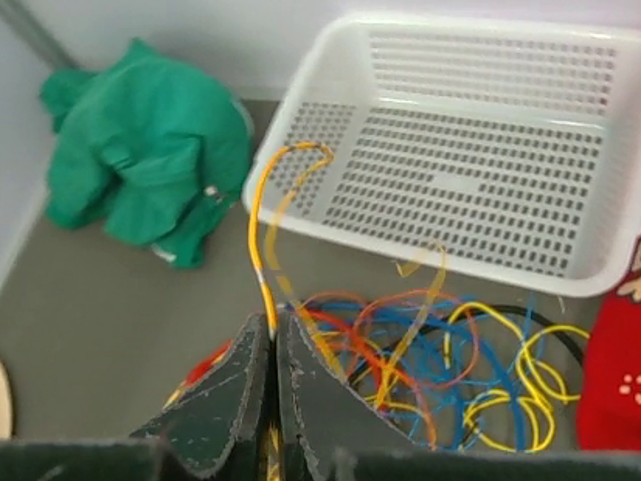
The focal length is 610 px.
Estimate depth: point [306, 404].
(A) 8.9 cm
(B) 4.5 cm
A
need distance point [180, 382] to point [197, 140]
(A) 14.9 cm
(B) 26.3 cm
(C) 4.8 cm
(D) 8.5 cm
B
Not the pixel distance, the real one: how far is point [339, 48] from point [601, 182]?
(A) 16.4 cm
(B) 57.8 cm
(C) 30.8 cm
C
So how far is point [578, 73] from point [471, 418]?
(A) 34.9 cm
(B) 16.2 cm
A
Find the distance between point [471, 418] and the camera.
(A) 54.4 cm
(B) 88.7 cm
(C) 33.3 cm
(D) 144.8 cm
A
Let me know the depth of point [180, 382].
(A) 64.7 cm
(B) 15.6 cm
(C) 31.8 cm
A
